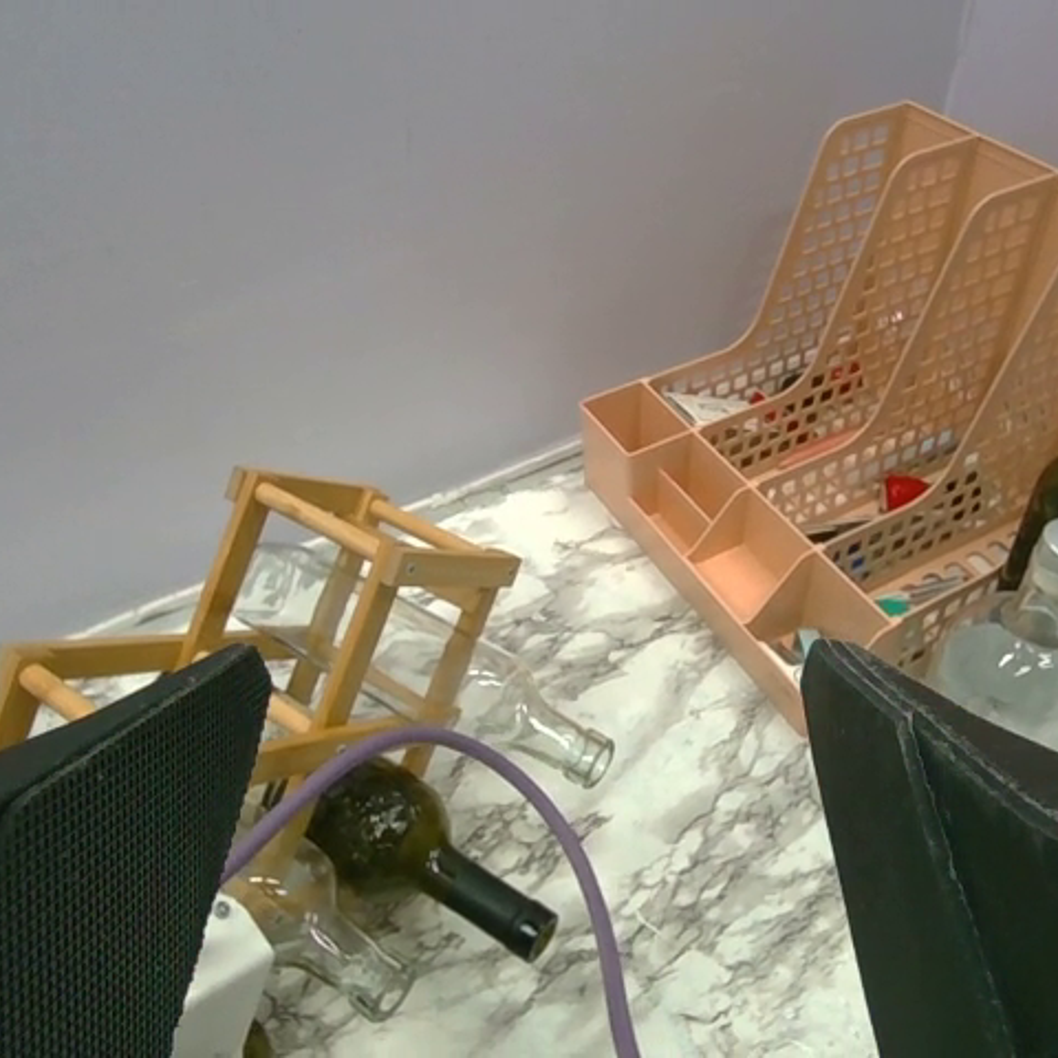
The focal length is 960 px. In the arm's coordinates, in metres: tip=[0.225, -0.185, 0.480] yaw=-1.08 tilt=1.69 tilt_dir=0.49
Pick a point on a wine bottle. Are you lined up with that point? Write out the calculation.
Wine bottle: at (320, 942)
Spot straight below the gripper: below the picture
Error right in the picture: about -0.119 m
Error up in the picture: about 0.099 m
Picture right, in the arm's axes = (cos(yaw), sin(yaw)) = (cos(-1.08), sin(-1.08)) = (0.471, -0.882)
Picture up, in the arm's axes = (-sin(yaw), cos(yaw)) = (0.882, 0.471)
Move = error right * picture right + error up * picture up = -0.119 * (0.471, -0.882) + 0.099 * (0.882, 0.471) = (0.031, 0.152) m
Target = tip + move = (0.225, -0.185) + (0.031, 0.152) = (0.256, -0.033) m
Distance to move = sqrt(0.031^2 + 0.152^2) = 0.155 m
Lined up (within 0.02 m)? 0.155 >= 0.02, so no
